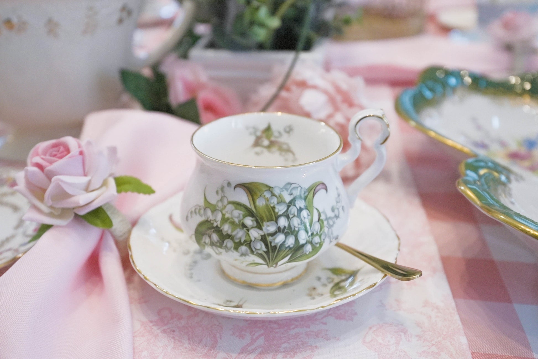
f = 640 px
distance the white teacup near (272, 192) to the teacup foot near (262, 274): 4.9 cm.
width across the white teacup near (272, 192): 8.3 cm.
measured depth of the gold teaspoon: 32.2 cm.
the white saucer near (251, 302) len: 13.8 cm.
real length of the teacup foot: 4.1 cm.
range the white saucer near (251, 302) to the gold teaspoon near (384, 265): 7.0 cm.
